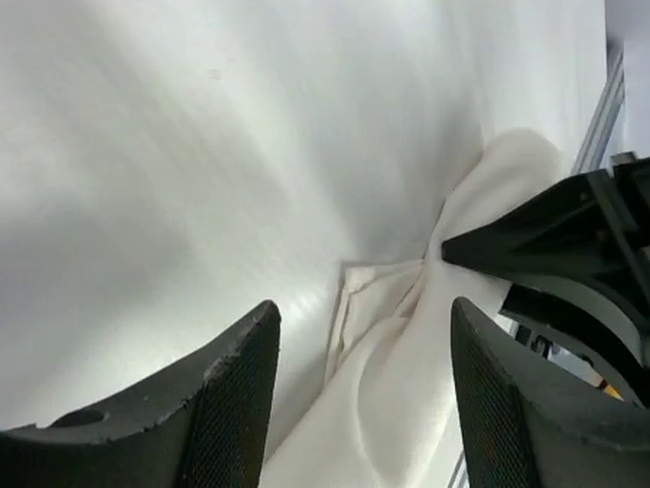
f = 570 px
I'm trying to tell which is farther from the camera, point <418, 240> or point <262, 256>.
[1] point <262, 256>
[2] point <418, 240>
2
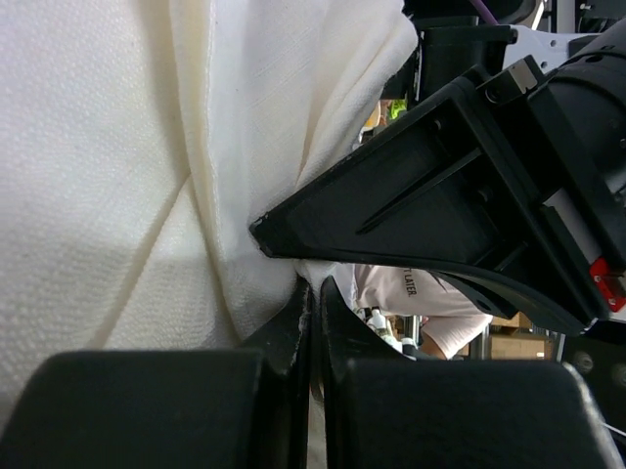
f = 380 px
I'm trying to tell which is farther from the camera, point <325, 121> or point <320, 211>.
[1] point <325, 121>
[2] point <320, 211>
1
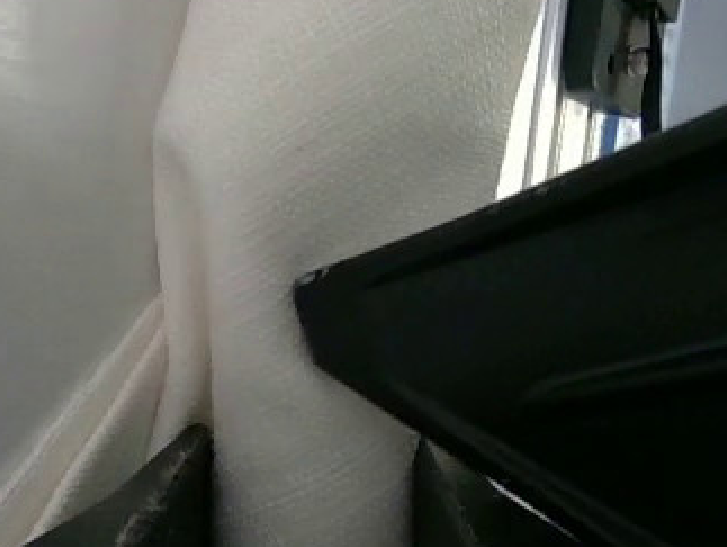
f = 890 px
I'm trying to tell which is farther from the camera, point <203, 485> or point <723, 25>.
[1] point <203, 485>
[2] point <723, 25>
2
